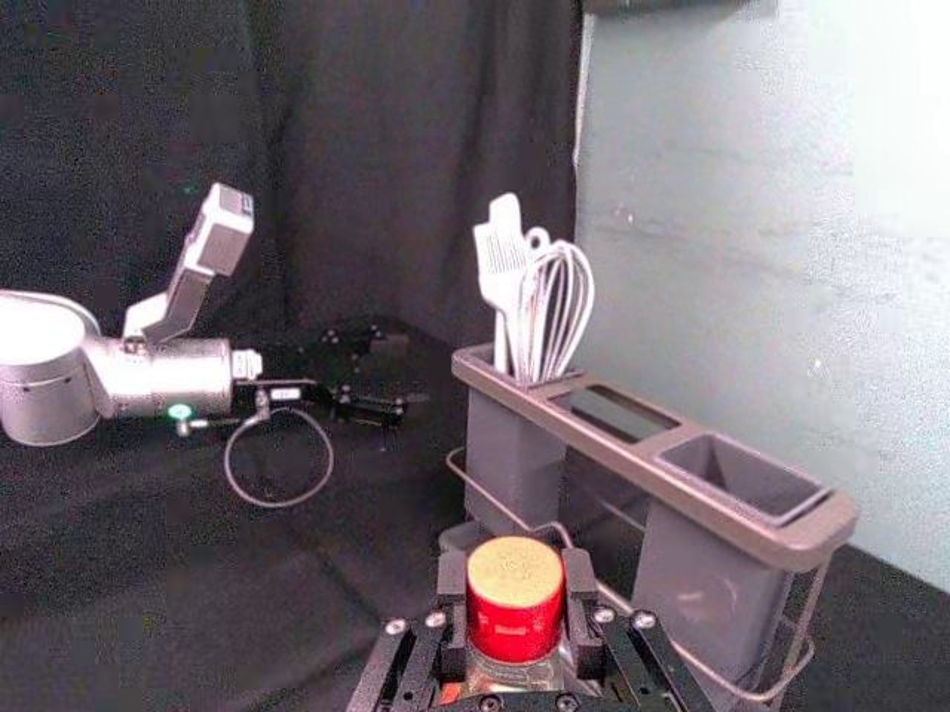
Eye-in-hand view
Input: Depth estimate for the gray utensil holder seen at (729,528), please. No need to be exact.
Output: The distance between the camera and the gray utensil holder seen at (729,528) comes out to 237 mm.
